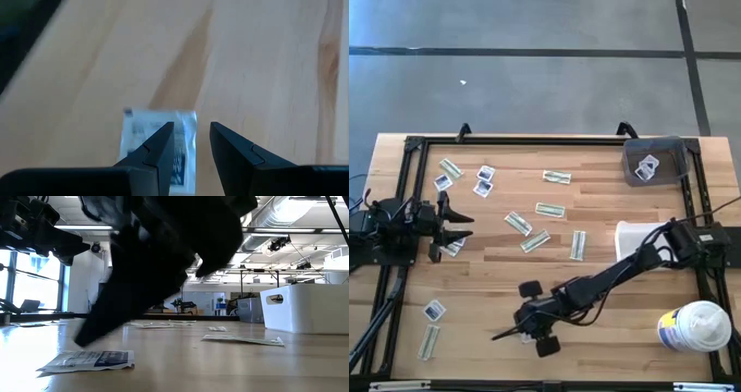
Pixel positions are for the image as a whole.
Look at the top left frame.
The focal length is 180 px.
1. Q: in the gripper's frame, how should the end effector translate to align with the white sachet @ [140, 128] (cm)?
3.5 to the left, 0.4 down
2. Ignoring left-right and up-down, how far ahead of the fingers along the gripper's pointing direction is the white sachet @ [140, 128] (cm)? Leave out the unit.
0.6
